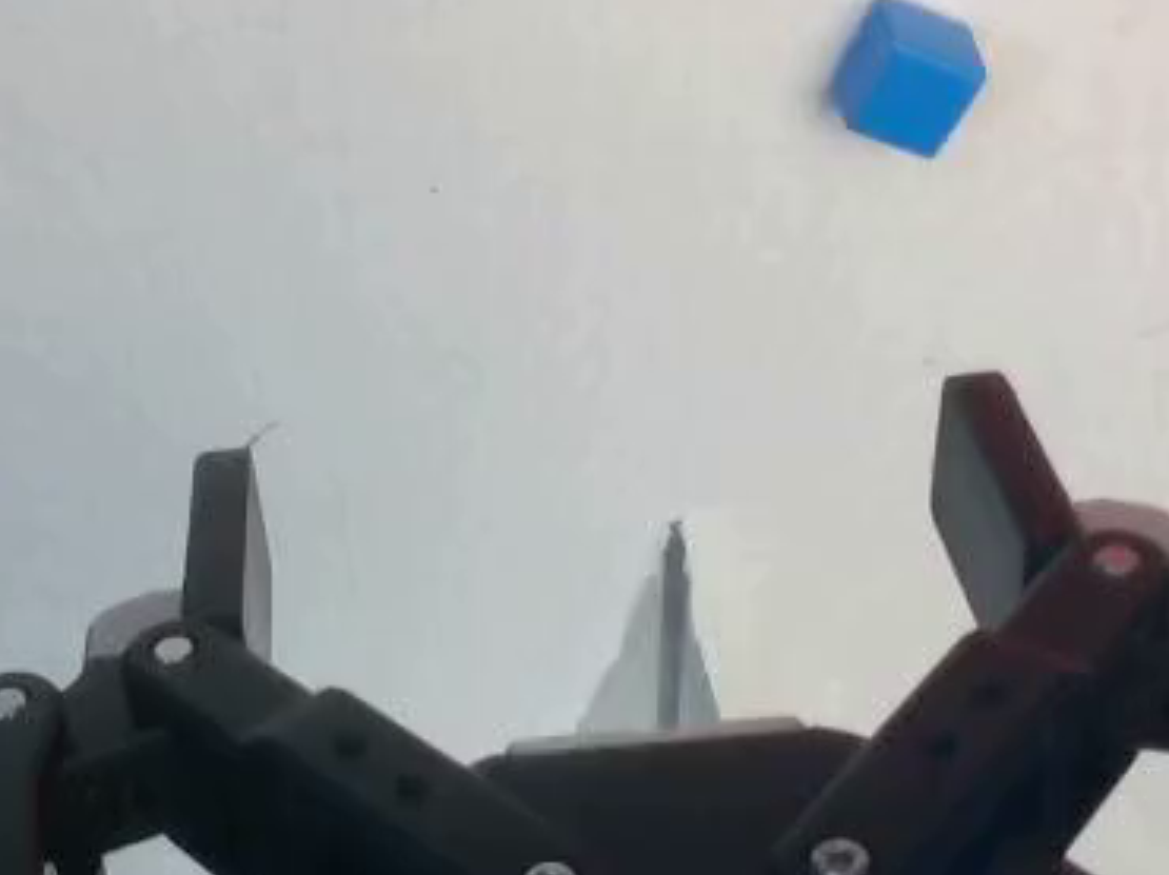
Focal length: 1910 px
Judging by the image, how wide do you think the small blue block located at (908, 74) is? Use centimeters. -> 3.6 centimeters.
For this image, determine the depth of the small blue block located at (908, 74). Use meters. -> 0.530 meters.
